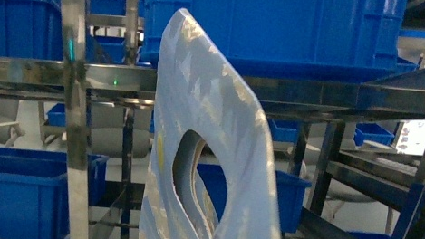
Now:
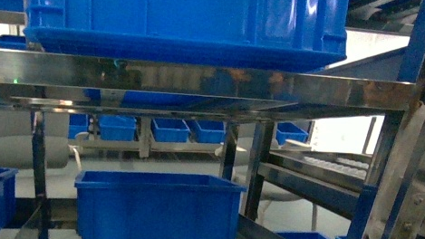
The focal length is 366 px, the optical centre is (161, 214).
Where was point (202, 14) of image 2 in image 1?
[273, 39]
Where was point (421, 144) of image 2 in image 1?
out of view
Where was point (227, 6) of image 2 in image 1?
[294, 32]
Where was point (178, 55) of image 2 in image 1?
[252, 70]
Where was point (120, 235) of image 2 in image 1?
hidden
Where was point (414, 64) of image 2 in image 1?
out of view
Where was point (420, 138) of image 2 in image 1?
out of view
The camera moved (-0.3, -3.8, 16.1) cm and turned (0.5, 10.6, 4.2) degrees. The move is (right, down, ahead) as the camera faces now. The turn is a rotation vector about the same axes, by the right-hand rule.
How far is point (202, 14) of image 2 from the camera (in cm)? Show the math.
Same point in image 1: (273, 39)
Lens distortion: small
Without the rotation = (273, 39) rotated by (-0.5, -10.6, -4.2) degrees = (190, 44)
Shift in y = 44 - 14 = 30 px
Pixels from centre = 44 - 214 = -170 px
Depth = (focal length * move down - pixels from centre * move ahead) / shift = (366 * (-3.8) - (-170) * 16.1) / 30 = (-1390.8 - (-2737)) / 30 = 1346.2 / 30 = 44.9 cm
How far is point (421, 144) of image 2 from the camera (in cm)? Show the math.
Same point in image 1: out of view, so can't triangulate
Depth: about 58.4 cm
